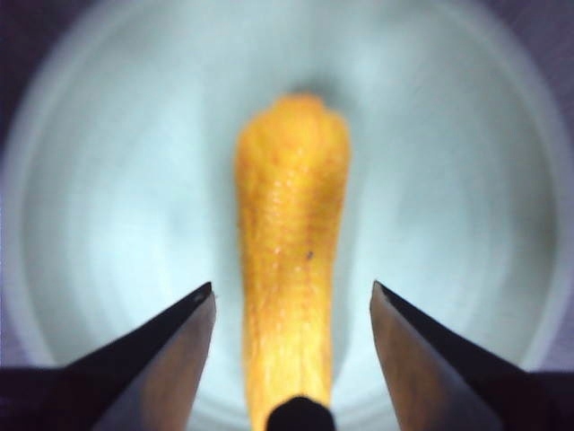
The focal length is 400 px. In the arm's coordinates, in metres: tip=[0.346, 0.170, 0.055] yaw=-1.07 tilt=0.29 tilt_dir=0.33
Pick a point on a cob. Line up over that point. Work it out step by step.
Cob: pixel (291, 269)
Spot straight below the gripper: (292, 288)
Gap right in the image ≈ 0.000 m
Gap up in the image ≈ 0.006 m
Image right, in the arm's axes = (cos(yaw), sin(yaw)) = (cos(-1.07), sin(-1.07)) = (0.480, -0.877)
Image up, in the arm's axes = (-sin(yaw), cos(yaw)) = (0.877, 0.480)
Move = gap right × image right + gap up × image up = 0.000 × (0.480, -0.877) + 0.006 × (0.877, 0.480) = (0.005, 0.003) m
Goal = tip + move = (0.346, 0.170) + (0.005, 0.003) = (0.351, 0.173) m
Length of the move = √(0.005² + 0.003²) = 0.006 m
Lined up to begin with (within 0.02 m)? 0.006 < 0.02, so yes
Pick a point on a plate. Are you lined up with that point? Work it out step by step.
Plate: pixel (107, 198)
Spot straight below the gripper: (292, 288)
Gap right in the image ≈ -0.072 m
Gap up in the image ≈ 0.028 m
Image right, in the arm's axes = (cos(yaw), sin(yaw)) = (cos(-1.07), sin(-1.07)) = (0.480, -0.877)
Image up, in the arm's axes = (-sin(yaw), cos(yaw)) = (0.877, 0.480)
Move = gap right × image right + gap up × image up = -0.072 × (0.480, -0.877) + 0.028 × (0.877, 0.480) = (-0.010, 0.077) m
Goal = tip + move = (0.346, 0.170) + (-0.010, 0.077) = (0.336, 0.247) m
Length of the move = √((-0.010)² + 0.077²) = 0.078 m
Lined up (within 0.02 m)? 0.078 ≥ 0.02, so no
